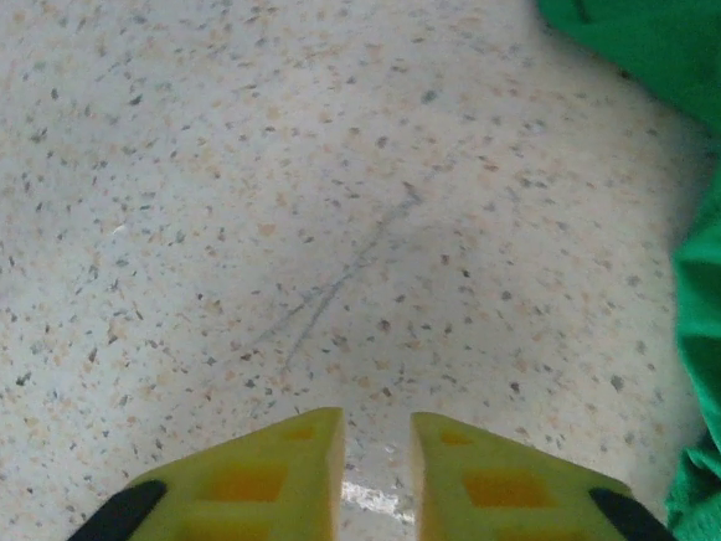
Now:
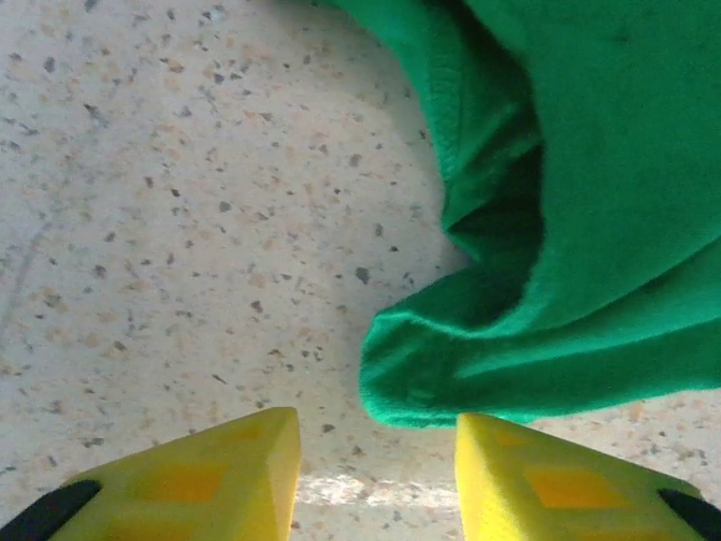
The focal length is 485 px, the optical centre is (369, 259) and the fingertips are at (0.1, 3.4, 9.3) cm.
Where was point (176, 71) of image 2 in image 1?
[490, 169]
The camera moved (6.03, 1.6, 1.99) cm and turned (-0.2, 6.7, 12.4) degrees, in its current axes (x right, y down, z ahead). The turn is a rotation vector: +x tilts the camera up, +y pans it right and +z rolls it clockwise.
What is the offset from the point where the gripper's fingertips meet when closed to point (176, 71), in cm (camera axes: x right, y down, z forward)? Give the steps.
Same point in image 1: (490, 169)
Lens distortion: small
Without the rotation = (490, 169) rotated by (0.2, -6.7, -12.4) degrees = (410, 152)
Shift in x = 410 - 176 = 234 px
Pixels from centre = 410 - 369 = 41 px
Depth = (focal length × move right - pixels from centre × move ahead) / shift = (485 × 6.03 - 41 × 1.99) / 234 = (2924.55 - 81.59) / 234 = 2842.96 / 234 = 12.1 cm
Right of the camera = (x - centre x) × depth / focal length = (176 - 369) × 12.1 / 485 = -4.8 cm
Down from the camera = (y - centre y) × depth / focal length = (71 - 259) × 12.1 / 485 = -4.7 cm
Offset = (right, down, depth) - fingertips = (-4.8, -4.7, 12.1) - (0.1, 3.4, 9.3) = (-4.9, -8.1, 2.8) cm
Would closing now pinch that exact spot? no
